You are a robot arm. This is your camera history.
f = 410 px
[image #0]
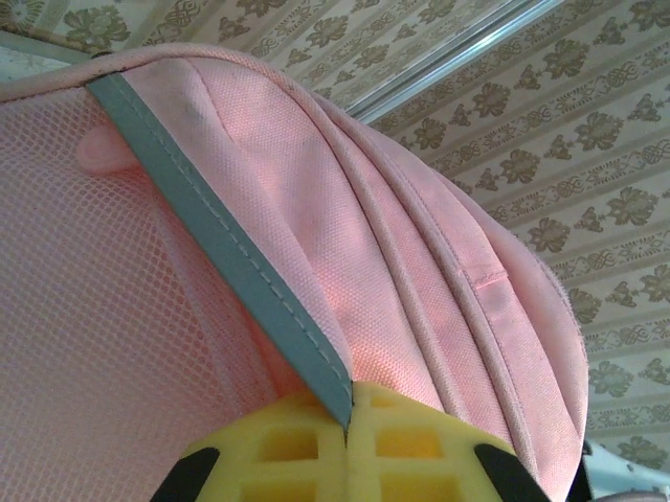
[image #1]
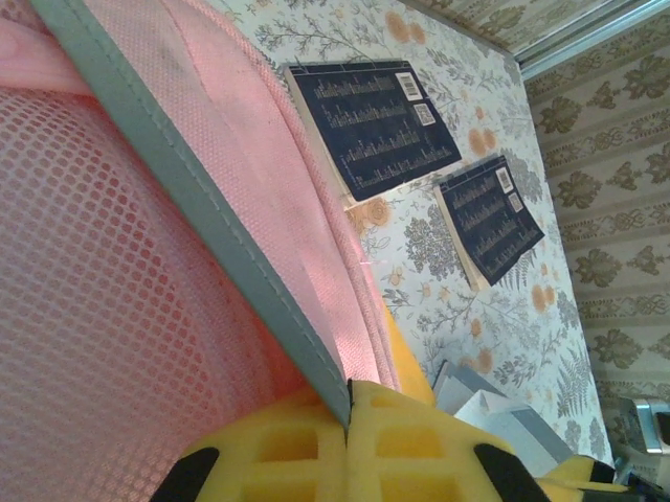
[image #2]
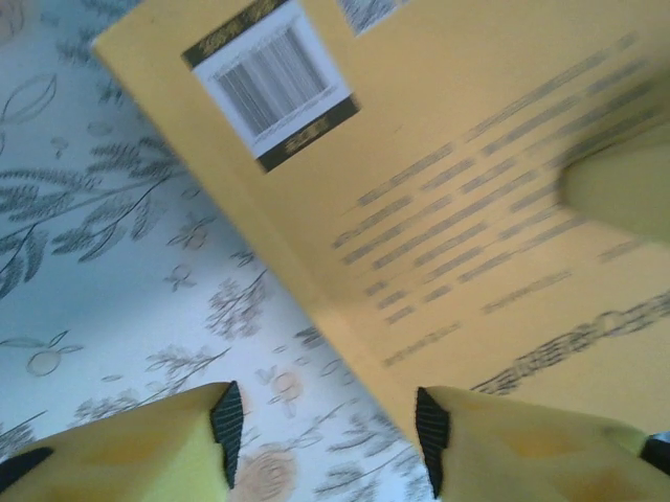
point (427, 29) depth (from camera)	11 cm
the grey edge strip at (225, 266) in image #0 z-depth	8 cm
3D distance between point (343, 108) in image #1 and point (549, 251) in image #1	44 cm
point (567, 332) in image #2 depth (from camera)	14 cm
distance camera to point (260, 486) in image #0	6 cm
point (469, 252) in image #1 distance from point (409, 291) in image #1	11 cm
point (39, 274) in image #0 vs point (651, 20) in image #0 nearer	point (39, 274) in image #0
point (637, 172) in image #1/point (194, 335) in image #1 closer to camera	point (194, 335) in image #1
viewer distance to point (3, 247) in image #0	9 cm
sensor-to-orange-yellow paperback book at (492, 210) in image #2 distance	13 cm
